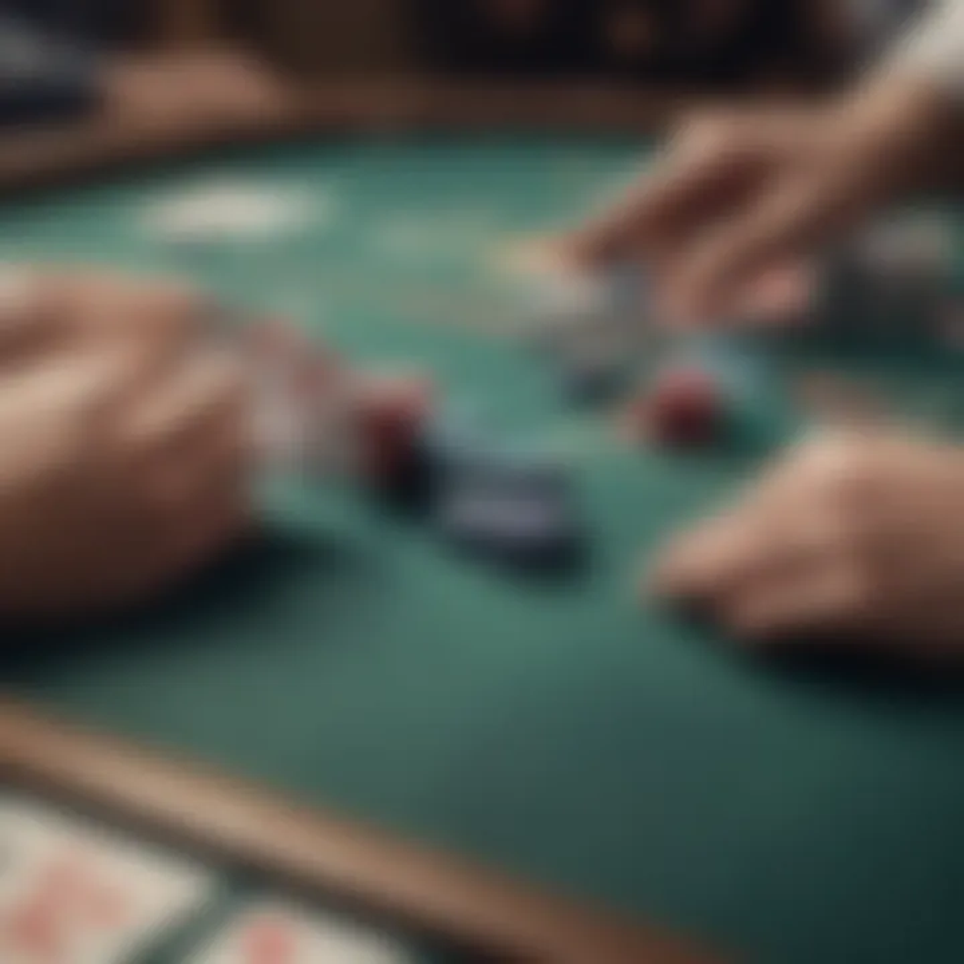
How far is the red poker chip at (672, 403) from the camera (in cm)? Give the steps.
Opposite edges: (631, 411), (725, 412)
Real size ≈ 3.2 cm
Size in the image = √((725 − 631)² + (412 − 411)²) = 94 px
Focal length ≈ 2900 px
Depth = focal length × real size ÷ size in the image = 2900 × 3.2 ÷ 94 = 98.7 cm
